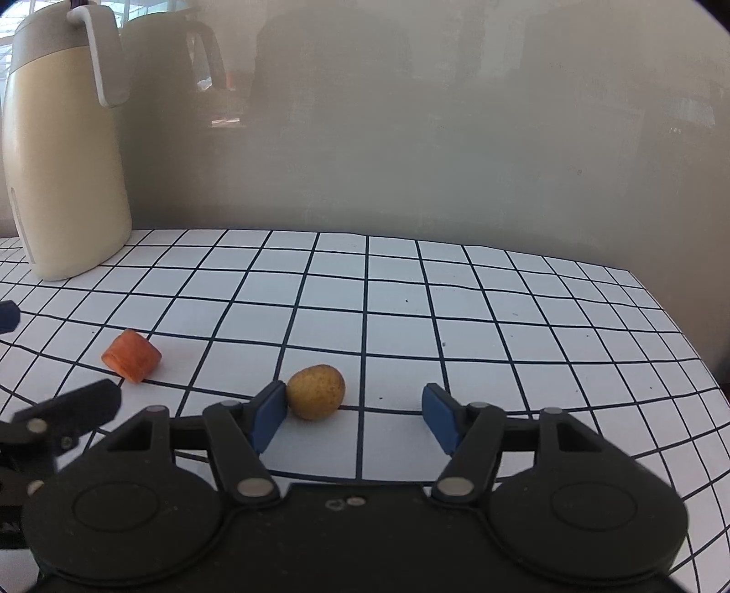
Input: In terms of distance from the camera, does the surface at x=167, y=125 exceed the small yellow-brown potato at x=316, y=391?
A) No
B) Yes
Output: B
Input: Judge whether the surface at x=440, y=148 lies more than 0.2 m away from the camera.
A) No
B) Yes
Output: B
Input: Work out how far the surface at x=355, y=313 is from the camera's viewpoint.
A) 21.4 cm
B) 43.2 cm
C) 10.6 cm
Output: A
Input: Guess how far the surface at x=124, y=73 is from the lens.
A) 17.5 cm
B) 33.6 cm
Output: A
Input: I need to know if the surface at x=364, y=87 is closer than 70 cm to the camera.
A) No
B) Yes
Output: B
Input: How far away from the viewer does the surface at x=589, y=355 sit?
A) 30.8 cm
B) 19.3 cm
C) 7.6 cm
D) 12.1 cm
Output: B
